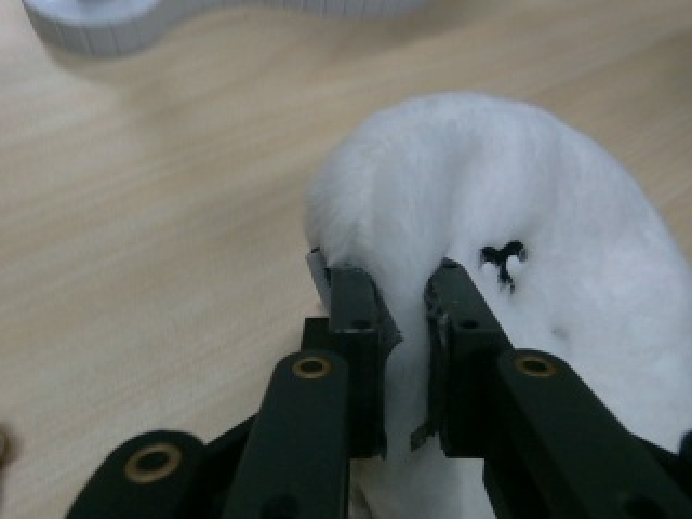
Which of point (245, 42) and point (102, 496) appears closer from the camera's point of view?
point (102, 496)

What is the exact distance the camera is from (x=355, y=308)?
8.3 centimetres

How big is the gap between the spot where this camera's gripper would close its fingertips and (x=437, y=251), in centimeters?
1.8

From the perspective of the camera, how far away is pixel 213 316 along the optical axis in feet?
0.516

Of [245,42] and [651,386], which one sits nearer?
[651,386]

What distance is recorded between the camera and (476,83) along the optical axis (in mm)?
233

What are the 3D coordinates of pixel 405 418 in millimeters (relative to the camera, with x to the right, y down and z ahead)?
(11, 30, 89)

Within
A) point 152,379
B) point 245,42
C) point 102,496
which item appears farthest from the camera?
point 245,42

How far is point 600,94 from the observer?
24.5 centimetres

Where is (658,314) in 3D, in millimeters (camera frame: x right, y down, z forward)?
(87, 15, 128)

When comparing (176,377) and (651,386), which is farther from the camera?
(176,377)

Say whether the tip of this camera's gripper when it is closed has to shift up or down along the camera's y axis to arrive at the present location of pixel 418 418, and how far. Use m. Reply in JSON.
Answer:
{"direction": "down", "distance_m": 0.023}

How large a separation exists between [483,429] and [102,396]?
115 mm

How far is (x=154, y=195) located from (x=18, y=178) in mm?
48

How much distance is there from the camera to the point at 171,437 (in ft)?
0.201

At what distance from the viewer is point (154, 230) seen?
169 millimetres

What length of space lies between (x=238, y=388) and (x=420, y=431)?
0.076m

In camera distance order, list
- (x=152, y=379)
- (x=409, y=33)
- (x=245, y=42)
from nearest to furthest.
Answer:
(x=152, y=379)
(x=245, y=42)
(x=409, y=33)

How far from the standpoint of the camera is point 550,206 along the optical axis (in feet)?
0.410

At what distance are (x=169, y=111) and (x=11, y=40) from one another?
0.076 metres

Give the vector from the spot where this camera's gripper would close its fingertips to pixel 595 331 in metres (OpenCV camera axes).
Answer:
(0.054, 0.012, 0.009)

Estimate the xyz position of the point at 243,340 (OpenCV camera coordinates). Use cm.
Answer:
(-3.4, 2.7, 15.5)

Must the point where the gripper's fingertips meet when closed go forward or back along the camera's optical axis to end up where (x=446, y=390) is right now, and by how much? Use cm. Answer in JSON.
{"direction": "back", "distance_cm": 3.4}

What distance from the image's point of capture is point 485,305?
3.30 inches

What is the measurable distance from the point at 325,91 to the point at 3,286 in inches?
5.76

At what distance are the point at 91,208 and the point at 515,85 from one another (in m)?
0.203

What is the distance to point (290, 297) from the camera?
0.540 feet
